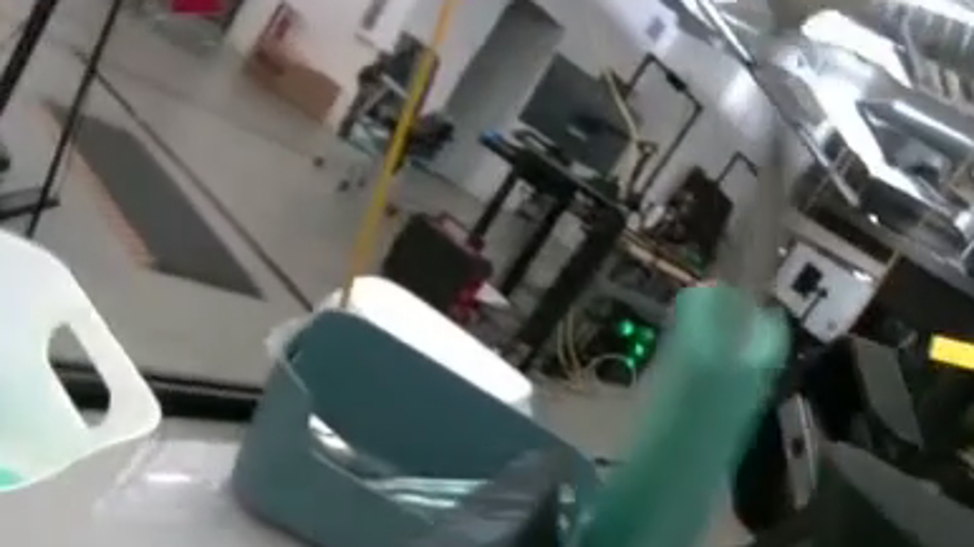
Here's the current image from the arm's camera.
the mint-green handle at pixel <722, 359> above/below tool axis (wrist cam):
2.0 cm up
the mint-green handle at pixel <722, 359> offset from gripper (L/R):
0.4 cm right
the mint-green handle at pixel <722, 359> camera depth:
9.9 cm
